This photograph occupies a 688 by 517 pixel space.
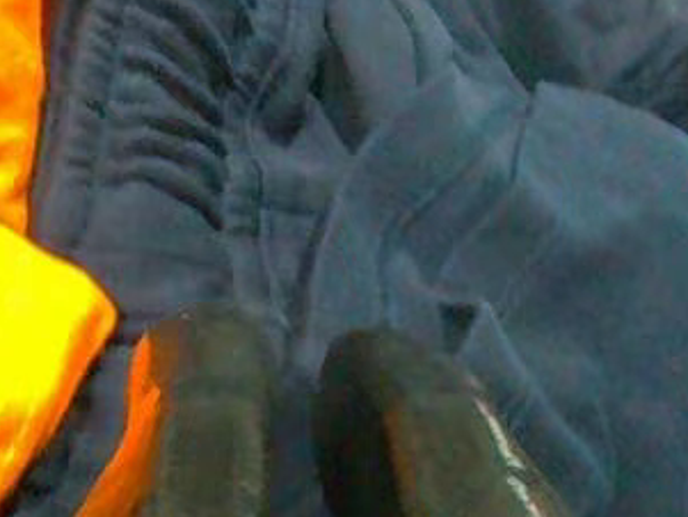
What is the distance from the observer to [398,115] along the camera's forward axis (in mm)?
181

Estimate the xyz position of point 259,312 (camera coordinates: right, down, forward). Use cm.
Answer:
(-1.4, 0.9, 14.6)

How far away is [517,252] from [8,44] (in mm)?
104

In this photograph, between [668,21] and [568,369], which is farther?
[668,21]

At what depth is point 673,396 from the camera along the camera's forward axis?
0.643 ft

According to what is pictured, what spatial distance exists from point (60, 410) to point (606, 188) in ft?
0.443

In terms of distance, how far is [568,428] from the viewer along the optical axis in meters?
0.173

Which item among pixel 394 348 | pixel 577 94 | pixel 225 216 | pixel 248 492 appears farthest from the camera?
pixel 577 94

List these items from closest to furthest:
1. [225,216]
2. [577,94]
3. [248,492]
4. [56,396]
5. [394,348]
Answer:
1. [248,492]
2. [394,348]
3. [56,396]
4. [225,216]
5. [577,94]

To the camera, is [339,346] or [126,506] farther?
[339,346]

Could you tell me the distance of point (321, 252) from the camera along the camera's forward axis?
15.3cm

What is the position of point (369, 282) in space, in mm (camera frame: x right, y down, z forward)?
(4, 4, 158)

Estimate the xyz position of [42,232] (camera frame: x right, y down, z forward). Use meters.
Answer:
(-0.044, -0.004, 0.132)

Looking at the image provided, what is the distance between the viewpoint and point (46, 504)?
0.397 ft

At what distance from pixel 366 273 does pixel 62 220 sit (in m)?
0.052

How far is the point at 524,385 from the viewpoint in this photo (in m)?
0.165

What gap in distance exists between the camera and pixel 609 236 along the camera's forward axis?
0.662 feet

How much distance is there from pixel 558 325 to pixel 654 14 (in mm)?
124

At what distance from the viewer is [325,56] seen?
7.32 inches

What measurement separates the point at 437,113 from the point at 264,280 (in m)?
0.059

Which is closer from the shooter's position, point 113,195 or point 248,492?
point 248,492

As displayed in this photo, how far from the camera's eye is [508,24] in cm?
26.4

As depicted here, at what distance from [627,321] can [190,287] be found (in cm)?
9.9
